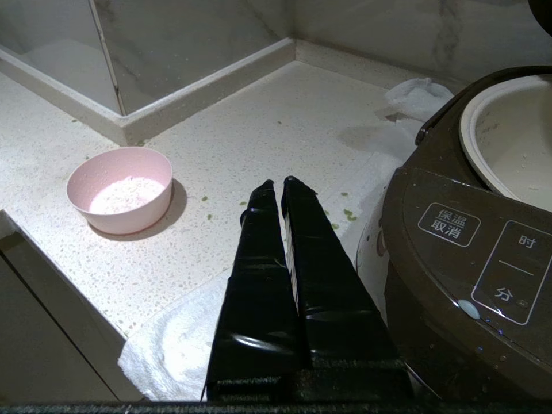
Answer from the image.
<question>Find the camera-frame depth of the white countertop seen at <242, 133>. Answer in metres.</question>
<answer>It's 0.569 metres away.</answer>
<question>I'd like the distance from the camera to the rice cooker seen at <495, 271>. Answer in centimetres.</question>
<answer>Roughly 14.8 centimetres from the viewpoint.</answer>
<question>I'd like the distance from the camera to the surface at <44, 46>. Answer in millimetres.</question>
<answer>Roughly 553 millimetres from the viewpoint.</answer>
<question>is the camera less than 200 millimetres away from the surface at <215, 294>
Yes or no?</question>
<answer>no</answer>
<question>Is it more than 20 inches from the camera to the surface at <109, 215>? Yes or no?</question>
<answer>no</answer>
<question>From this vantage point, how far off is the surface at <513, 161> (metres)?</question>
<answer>0.364 metres from the camera.</answer>
